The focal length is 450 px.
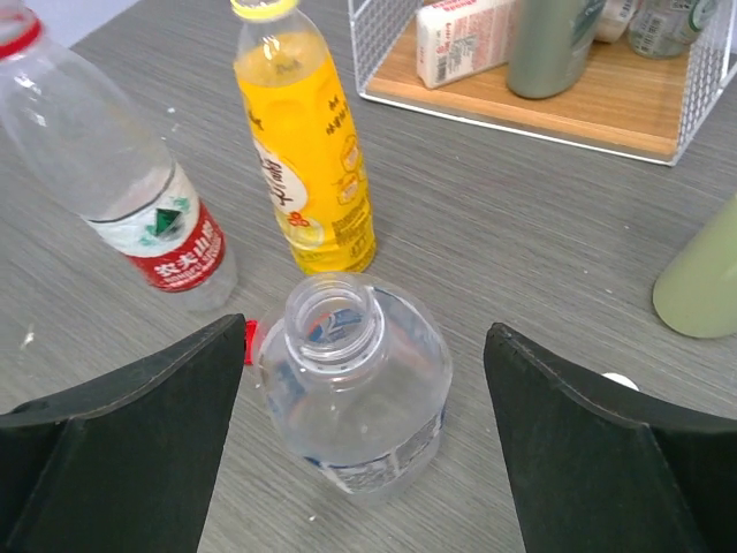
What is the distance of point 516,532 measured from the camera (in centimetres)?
25.9

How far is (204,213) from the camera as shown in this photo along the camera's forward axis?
0.972ft

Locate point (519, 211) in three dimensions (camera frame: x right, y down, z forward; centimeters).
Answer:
(12.5, -5.4, 37.5)

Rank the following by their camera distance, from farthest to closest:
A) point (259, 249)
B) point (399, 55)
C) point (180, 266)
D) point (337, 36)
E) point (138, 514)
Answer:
point (337, 36) > point (399, 55) > point (259, 249) > point (180, 266) > point (138, 514)

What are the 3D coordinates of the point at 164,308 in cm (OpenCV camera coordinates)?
(-16.4, 2.6, 35.8)

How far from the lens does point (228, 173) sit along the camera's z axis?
0.428 m

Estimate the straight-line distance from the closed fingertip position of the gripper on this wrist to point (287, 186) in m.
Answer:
0.141

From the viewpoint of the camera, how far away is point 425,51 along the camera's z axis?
413 mm

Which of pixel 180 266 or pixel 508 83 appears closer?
pixel 180 266

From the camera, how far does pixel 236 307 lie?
1.156ft

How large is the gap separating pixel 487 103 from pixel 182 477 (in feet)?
1.371

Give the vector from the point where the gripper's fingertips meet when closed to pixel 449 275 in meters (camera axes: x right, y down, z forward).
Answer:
(0.064, -0.018, 0.201)

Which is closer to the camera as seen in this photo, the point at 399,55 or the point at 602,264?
the point at 602,264

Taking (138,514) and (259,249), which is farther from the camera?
(259,249)

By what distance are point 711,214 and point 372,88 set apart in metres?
0.321

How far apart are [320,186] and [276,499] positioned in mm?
195

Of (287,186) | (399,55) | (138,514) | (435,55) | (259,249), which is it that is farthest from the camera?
(399,55)

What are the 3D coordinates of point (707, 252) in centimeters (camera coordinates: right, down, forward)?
(20.0, -1.4, 26.4)

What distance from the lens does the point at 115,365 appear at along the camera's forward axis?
0.336 m

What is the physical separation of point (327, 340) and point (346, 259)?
195 mm

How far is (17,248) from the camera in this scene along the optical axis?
403mm

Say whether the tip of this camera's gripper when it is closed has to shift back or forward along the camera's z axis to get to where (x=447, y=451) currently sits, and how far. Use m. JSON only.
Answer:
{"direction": "forward", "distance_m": 0.136}

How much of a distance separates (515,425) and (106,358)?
32.7cm

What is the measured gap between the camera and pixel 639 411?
2.96 inches

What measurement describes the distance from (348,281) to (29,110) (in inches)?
6.61

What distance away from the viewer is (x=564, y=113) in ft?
1.355

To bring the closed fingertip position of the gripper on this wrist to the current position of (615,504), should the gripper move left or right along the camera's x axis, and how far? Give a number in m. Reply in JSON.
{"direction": "right", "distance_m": 0.041}
